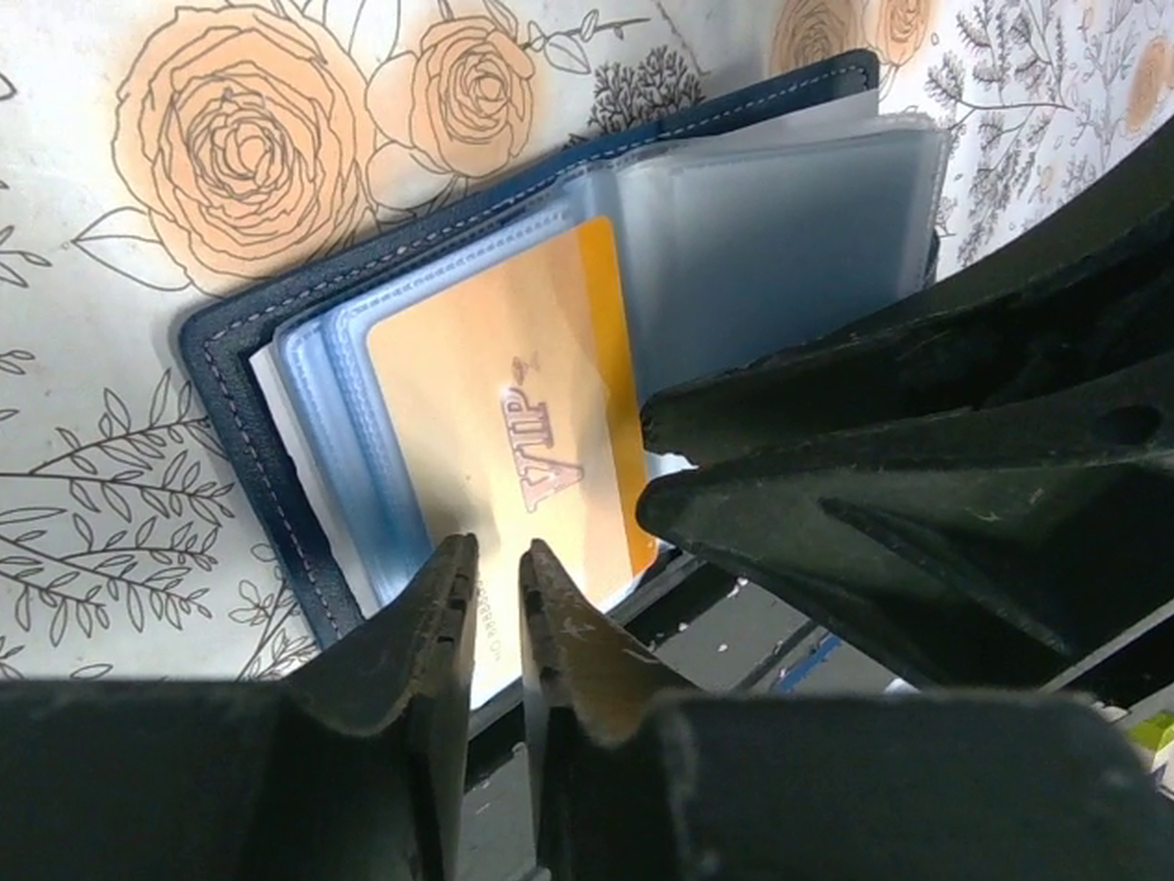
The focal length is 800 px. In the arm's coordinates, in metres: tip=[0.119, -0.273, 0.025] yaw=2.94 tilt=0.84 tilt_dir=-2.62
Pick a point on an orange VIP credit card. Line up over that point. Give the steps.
Orange VIP credit card: pixel (514, 408)
Spot straight below the gripper: (442, 524)
Gap right in the picture: about 0.009 m
Gap up in the picture: about 0.025 m
Picture right, in the arm's axes = (cos(yaw), sin(yaw)) = (cos(2.94), sin(2.94)) = (-0.980, 0.200)
Picture up, in the arm's axes = (-sin(yaw), cos(yaw)) = (-0.200, -0.980)
Move = gap right * picture right + gap up * picture up = 0.009 * (-0.980, 0.200) + 0.025 * (-0.200, -0.980) = (-0.014, -0.023) m
Target = tip + move = (0.119, -0.273) + (-0.014, -0.023) = (0.105, -0.296) m
Distance to move = sqrt((-0.014)^2 + (-0.023)^2) = 0.027 m
Lined up before moving (within 0.02 m)? 0.027 >= 0.02, so no
